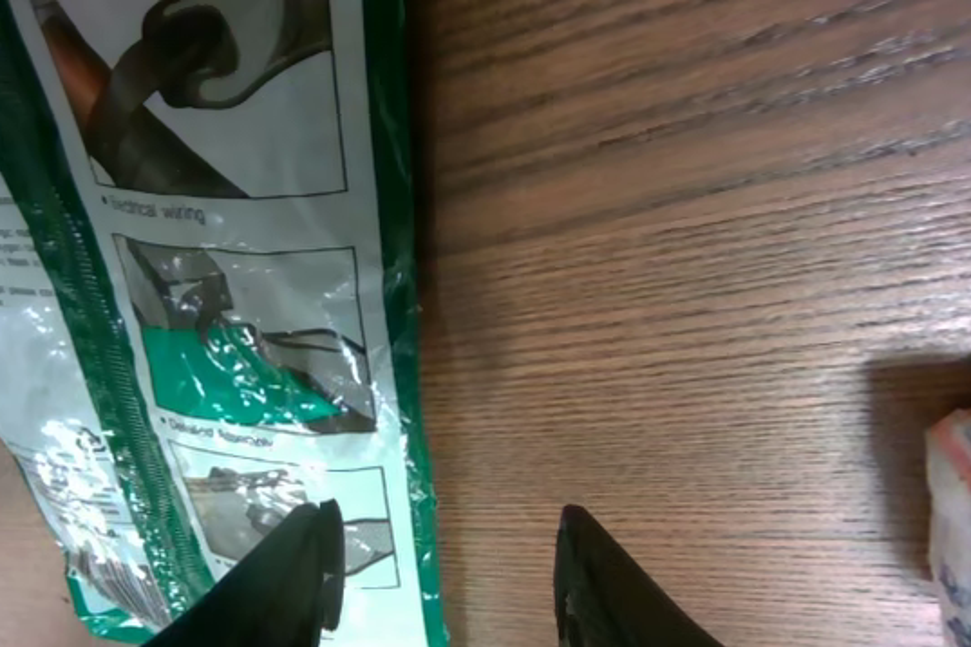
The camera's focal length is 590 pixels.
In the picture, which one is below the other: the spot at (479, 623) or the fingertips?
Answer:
The spot at (479, 623).
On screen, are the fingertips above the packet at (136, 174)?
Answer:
No.
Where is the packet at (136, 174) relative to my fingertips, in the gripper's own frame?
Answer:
51 millimetres left / 53 millimetres up / 30 millimetres forward.
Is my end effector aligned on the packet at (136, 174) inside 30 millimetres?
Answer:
No.
